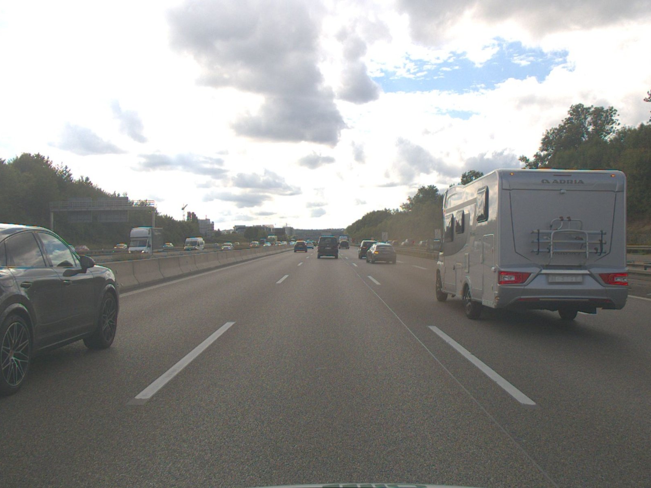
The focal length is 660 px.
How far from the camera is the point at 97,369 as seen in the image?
7.91 m

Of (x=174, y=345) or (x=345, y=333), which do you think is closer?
(x=174, y=345)

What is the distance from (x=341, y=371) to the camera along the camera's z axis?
7.65 m

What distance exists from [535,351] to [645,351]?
64.3 inches

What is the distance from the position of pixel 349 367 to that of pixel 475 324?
4.94 metres

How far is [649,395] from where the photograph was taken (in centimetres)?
664

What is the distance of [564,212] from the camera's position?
1023cm

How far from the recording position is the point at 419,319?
13107mm

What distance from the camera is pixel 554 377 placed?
7.47 metres

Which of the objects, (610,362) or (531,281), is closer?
(610,362)

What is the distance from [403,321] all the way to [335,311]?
2.20 metres

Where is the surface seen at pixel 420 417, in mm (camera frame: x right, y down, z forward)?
(834, 1449, 5755)

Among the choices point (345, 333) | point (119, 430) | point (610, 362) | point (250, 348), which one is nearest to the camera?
point (119, 430)

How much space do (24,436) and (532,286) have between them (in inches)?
293

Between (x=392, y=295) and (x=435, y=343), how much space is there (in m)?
8.51

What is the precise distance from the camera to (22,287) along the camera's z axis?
6.93 meters

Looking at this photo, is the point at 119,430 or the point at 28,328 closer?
the point at 119,430

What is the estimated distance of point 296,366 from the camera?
26.7 ft

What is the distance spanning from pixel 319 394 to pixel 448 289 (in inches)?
403

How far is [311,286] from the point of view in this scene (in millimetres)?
22717

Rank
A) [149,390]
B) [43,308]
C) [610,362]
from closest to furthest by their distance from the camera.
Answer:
1. [149,390]
2. [43,308]
3. [610,362]

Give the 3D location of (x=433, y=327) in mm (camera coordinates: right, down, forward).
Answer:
(1960, 1437, 11846)

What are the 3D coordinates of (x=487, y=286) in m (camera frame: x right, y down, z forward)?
(3.03, 0.76, 12.22)
